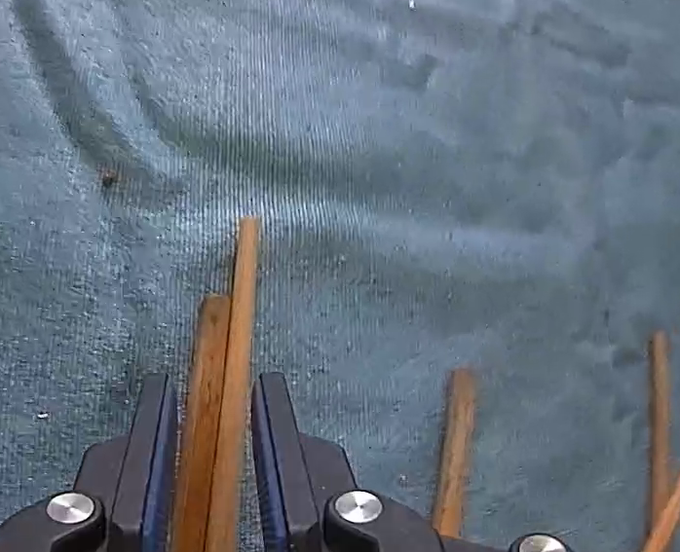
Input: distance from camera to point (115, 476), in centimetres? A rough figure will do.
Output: 9
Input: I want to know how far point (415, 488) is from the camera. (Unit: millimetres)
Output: 154
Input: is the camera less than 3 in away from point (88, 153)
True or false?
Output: False.
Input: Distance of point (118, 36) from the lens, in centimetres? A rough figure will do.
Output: 17
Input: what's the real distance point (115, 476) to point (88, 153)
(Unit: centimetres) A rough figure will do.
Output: 10
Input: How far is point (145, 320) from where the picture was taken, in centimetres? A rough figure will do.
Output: 14
